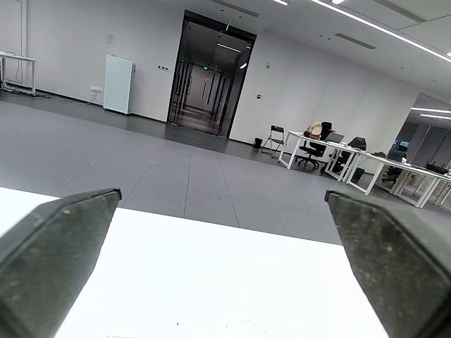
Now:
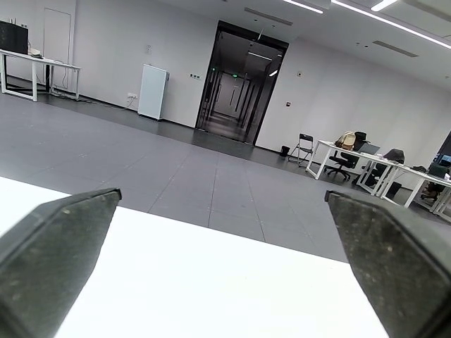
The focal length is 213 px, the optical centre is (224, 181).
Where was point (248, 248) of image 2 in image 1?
[214, 232]
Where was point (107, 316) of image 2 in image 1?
hidden
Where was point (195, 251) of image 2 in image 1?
[159, 239]
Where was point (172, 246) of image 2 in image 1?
[134, 235]
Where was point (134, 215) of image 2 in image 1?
hidden
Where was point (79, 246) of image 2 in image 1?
on the gripper
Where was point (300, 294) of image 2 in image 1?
[264, 271]
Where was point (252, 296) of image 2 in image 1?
[216, 276]
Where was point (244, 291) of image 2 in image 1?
[209, 272]
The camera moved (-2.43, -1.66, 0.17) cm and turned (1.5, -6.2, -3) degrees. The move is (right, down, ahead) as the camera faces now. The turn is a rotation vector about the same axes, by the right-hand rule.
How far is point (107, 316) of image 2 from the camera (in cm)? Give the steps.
Match in image 1: hidden, so can't triangulate
Depth ≈ 21.9 cm
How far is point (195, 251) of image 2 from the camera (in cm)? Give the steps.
Match in image 1: (159, 239)
Lens distortion: small
With the camera's turn undone = (159, 239) rotated by (-1.5, 6.2, 3) degrees = (180, 241)
Shift in x = 180 − 195 = -15 px
Pixels from centre = 180 − 224 = -44 px
Depth = (focal length × move right − pixels from centre × move ahead) ÷ shift = (213 × (-2.43) − (-44) × 0.17) ÷ (-15) = (-517.59 − (-7.48)) ÷ (-15) = -510.11 ÷ (-15) = 34.0 cm
